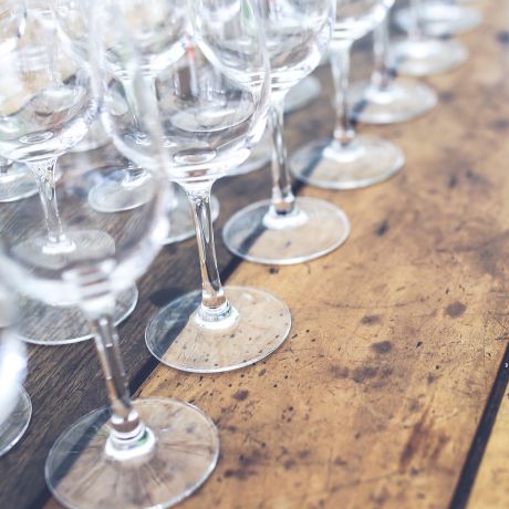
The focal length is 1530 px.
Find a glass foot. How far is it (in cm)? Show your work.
Position in the image: (139, 474)
Endpoints: (49, 485), (217, 438)
Apparent size = sqrt((217 - 49)**2 + (485 - 438)**2) = 174 px
True size ~ 7.0 cm
Distance = focal length * true size / apparent size = 1530 * 7.0 / 174 = 61.6 cm
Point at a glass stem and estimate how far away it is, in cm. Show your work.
Position in the image: (116, 388)
Endpoints: (101, 310), (130, 455)
Apparent size = sqrt((130 - 101)**2 + (455 - 310)**2) = 148 px
True size ~ 5.9 cm
Distance = focal length * true size / apparent size = 1530 * 5.9 / 148 = 61.0 cm
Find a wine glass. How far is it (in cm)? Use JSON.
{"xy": [200, 124], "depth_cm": 67.5}
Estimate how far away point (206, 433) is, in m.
0.626
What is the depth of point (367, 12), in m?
0.830
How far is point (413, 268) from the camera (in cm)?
73.6
